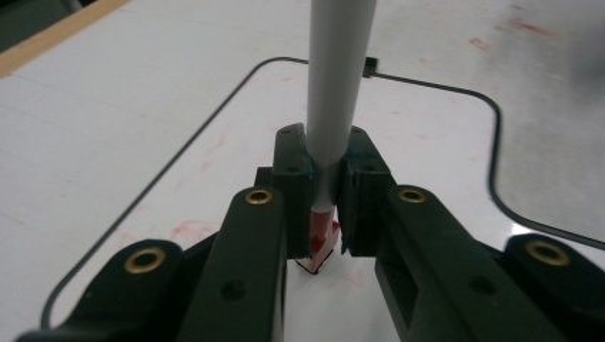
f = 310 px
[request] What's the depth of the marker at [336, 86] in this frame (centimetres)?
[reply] 7.4 cm
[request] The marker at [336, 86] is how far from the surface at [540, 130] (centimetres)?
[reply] 15.4 cm
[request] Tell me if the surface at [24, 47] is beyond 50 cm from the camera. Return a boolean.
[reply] false
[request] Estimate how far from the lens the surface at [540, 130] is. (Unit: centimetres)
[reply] 16.8 cm
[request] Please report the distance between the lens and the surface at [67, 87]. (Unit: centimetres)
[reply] 23.8 cm
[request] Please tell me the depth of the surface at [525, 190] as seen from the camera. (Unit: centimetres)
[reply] 14.5 cm
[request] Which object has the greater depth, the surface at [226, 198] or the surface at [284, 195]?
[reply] the surface at [226, 198]
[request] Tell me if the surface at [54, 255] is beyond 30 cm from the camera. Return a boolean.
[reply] false
